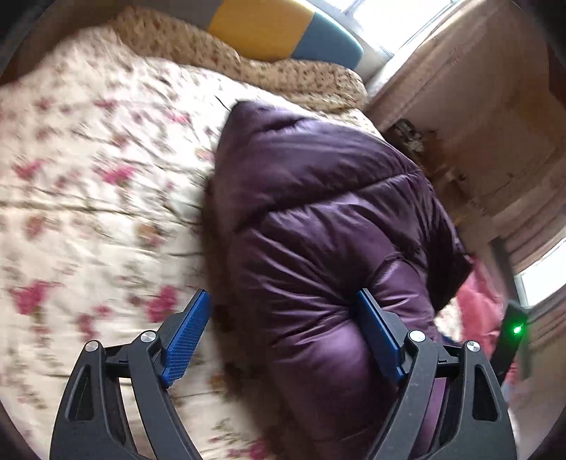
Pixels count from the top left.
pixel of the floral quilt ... (99, 184)
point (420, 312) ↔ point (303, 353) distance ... 0.071 m.
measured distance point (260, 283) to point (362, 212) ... 0.070 m.
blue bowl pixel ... Blue bowl not found.
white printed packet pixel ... Can't see any white printed packet.
